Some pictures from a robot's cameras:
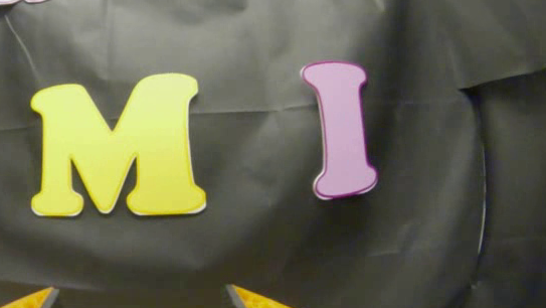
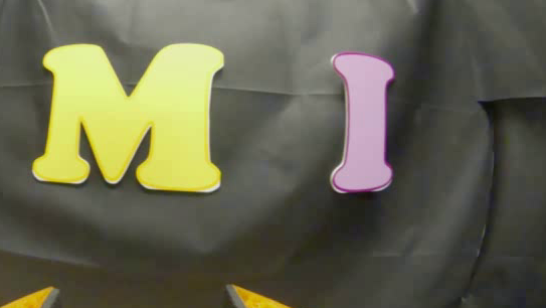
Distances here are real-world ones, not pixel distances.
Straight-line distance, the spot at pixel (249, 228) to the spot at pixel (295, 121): 9.3 inches.
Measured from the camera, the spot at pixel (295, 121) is 24.0 inches away.
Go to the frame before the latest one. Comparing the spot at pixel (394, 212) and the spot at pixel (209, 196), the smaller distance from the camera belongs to the spot at pixel (209, 196).
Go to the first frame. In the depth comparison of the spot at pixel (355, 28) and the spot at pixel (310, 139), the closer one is the spot at pixel (310, 139).
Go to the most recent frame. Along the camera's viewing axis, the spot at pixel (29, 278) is 17.6 inches out.
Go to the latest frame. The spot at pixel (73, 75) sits 19.6 inches from the camera.
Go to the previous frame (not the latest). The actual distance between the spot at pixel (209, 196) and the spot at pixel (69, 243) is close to 11.5 inches.
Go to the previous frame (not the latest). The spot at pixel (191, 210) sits 22.3 inches from the camera.
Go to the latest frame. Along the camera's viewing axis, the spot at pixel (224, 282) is 22.0 inches out.
